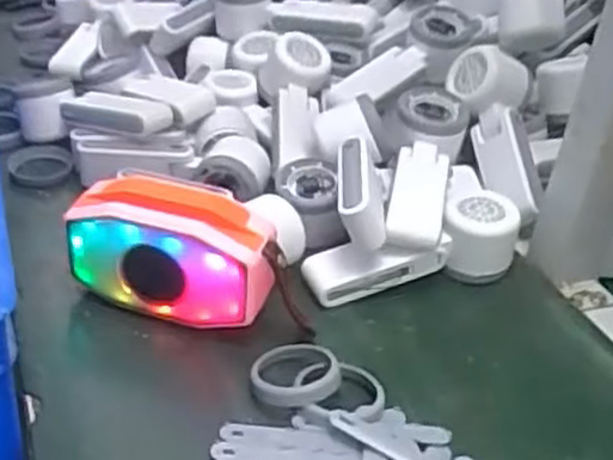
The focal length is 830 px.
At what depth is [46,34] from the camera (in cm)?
96.8

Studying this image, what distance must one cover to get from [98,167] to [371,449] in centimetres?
34.7

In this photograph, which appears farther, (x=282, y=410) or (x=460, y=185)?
(x=460, y=185)

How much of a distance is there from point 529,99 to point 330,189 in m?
0.236

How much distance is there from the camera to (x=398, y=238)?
2.025 ft

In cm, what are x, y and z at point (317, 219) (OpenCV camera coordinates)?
(0.7, -0.8, 65.2)

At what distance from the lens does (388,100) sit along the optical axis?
30.47 inches

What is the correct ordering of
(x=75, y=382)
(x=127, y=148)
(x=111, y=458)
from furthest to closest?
(x=127, y=148) > (x=75, y=382) > (x=111, y=458)

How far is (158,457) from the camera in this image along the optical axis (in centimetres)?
48.7

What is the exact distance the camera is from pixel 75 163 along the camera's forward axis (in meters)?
0.711

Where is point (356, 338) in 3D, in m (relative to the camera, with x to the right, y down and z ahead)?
(0.034, 0.077, 0.597)

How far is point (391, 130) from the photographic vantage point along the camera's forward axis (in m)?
0.703

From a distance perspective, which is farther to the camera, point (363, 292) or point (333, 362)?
point (363, 292)

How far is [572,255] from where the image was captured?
67.5cm

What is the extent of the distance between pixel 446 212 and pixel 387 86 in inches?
7.67

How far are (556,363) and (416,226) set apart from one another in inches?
5.31

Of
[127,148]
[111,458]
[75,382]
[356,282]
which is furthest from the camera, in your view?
[127,148]

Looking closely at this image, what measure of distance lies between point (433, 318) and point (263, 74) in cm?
28.3

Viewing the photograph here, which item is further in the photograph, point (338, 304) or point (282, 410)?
point (338, 304)

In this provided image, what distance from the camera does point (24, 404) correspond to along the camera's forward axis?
497 millimetres

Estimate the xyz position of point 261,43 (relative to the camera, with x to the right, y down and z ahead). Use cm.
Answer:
(-4.5, -18.0, 81.0)

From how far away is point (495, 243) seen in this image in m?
0.647
